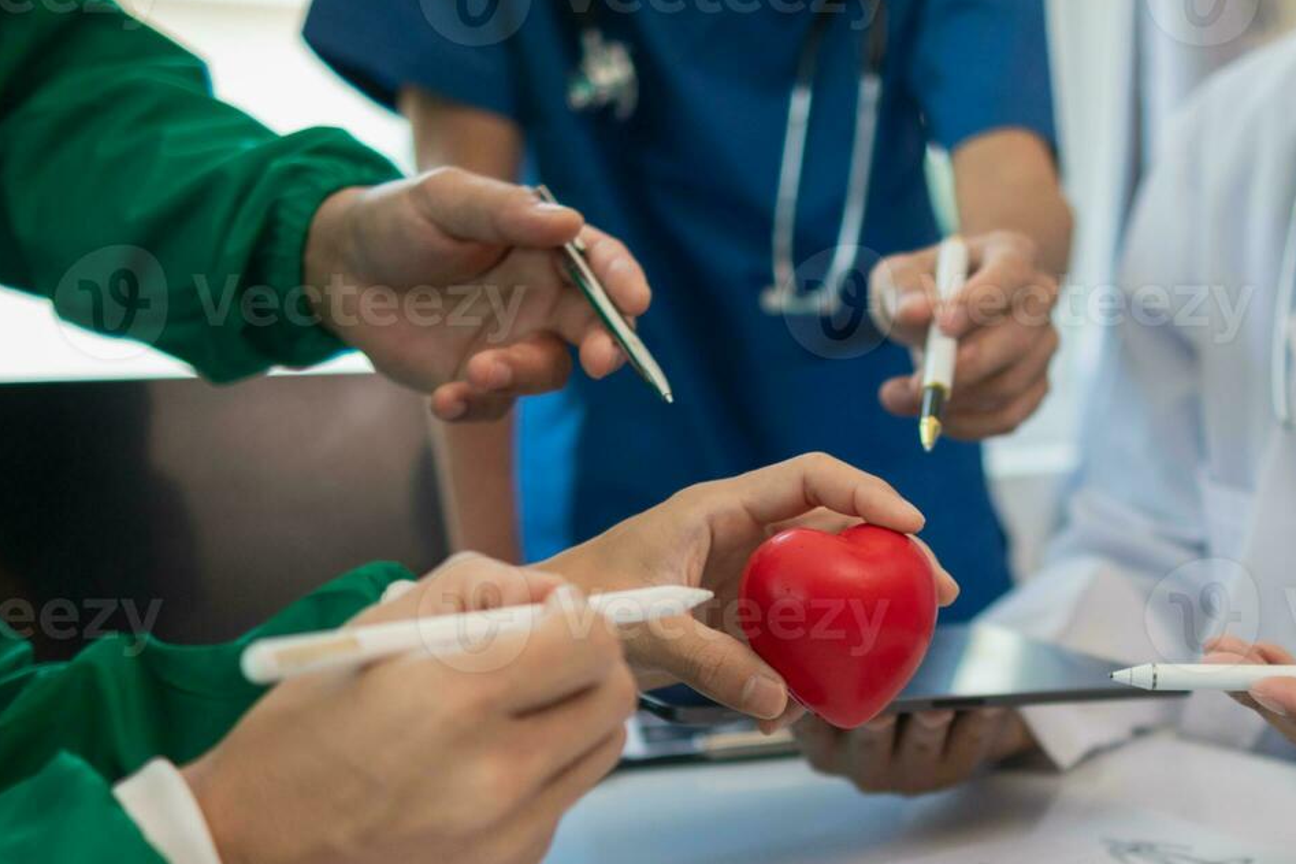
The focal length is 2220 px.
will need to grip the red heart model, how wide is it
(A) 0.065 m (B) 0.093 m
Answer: A
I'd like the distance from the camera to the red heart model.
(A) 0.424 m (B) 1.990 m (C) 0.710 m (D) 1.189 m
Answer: C
